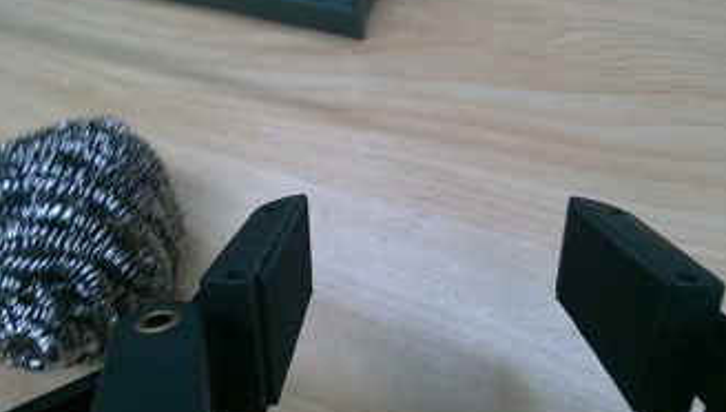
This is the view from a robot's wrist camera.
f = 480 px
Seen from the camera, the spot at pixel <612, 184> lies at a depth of 151 mm.
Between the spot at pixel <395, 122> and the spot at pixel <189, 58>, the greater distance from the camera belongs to the spot at pixel <189, 58>.
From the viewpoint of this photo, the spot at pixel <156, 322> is 68 mm away.
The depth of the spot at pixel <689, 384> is 69 mm.
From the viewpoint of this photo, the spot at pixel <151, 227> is 121 mm away.
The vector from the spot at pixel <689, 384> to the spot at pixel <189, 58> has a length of 201 mm.
